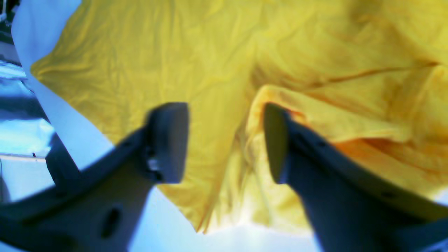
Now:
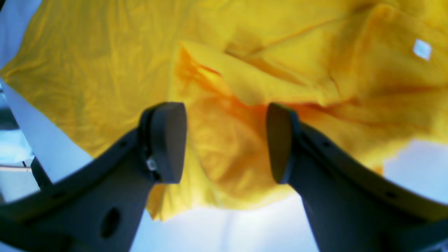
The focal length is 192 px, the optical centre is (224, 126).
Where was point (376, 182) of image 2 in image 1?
on the gripper
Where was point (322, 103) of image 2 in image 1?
[372, 136]
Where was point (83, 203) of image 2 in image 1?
on the gripper
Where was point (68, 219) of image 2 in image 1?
on the gripper
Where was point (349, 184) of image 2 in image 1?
on the gripper
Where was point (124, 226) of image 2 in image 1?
on the gripper
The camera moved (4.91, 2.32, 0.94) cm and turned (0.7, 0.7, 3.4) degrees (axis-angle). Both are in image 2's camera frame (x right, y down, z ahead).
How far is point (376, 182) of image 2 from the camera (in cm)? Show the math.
Same point in image 1: it moves with the camera, so can't triangulate
Estimated depth ≈ 5.5 cm
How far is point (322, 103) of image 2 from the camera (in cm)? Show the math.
Same point in image 1: (372, 136)
Lens distortion: small
Corrected for the turn = (372, 136) rotated by (-0.7, -0.7, -3.4) degrees = (369, 130)
Shift in x = 369 − 322 = 47 px
Pixels from centre = 369 − 224 = 145 px
Depth = (focal length × move right − pixels from centre × move ahead) ÷ shift = (192 × 4.91 − 145 × 0.94) ÷ 47 = (942.72 − 136.3) ÷ 47 = 806.42 ÷ 47 = 17.2 cm
